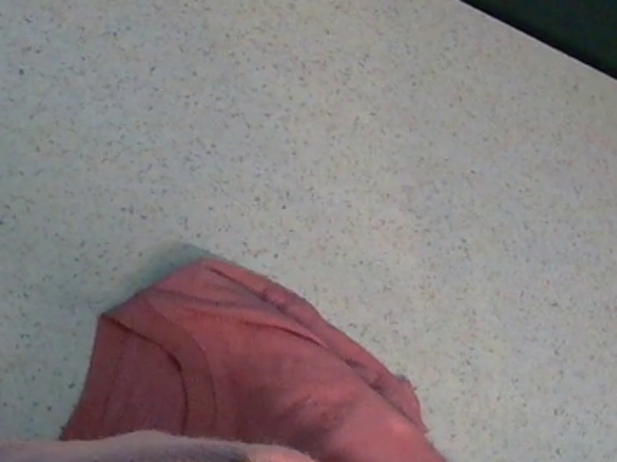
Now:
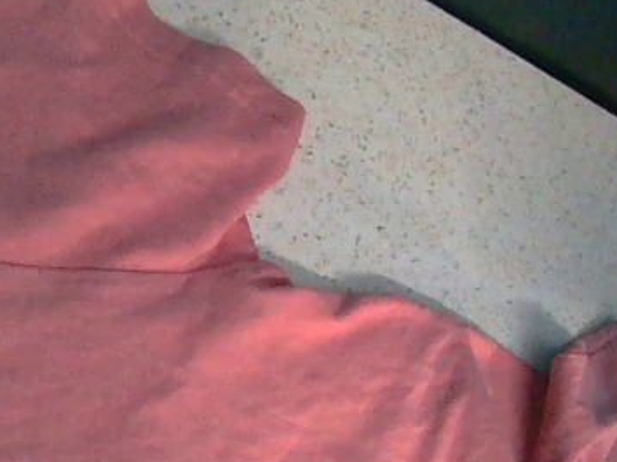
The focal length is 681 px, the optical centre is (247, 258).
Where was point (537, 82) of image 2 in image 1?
[504, 32]
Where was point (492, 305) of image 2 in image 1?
[458, 171]
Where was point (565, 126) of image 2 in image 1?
[528, 63]
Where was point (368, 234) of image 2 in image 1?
[364, 116]
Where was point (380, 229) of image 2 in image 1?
[373, 114]
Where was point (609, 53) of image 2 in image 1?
[554, 7]
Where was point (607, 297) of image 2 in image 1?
[560, 181]
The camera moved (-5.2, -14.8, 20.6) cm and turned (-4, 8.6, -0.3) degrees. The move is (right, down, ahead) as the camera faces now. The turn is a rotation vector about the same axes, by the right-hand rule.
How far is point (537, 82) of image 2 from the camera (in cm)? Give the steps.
In image 1: (504, 32)
Lens distortion: small
With the camera's turn undone = (504, 32) rotated by (4, -8.6, 0.3) degrees = (399, -10)
Shift in x = 399 - 537 = -138 px
Pixels from centre = 399 - 247 = 152 px
Depth = (focal length * move right - pixels from centre * move ahead) / shift = (681 * (-5.2) - 152 * 20.6) / (-138) = (-3541.2 - 3131.2) / (-138) = -6672.4 / (-138) = 48.4 cm
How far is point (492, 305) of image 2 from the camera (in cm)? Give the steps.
In image 1: (458, 171)
Lens distortion: small
With the camera's turn undone = (458, 171) rotated by (4, -8.6, 0.3) degrees = (352, 127)
Shift in y = 127 - 305 = -178 px
Pixels from centre = 127 - 258 = -131 px
Depth = (focal length * move down - pixels from centre * move ahead) / shift = (681 * (-14.8) - (-131) * 20.6) / (-178) = (-10078.8 - (-2698.6)) / (-178) = -7380.2 / (-178) = 41.5 cm
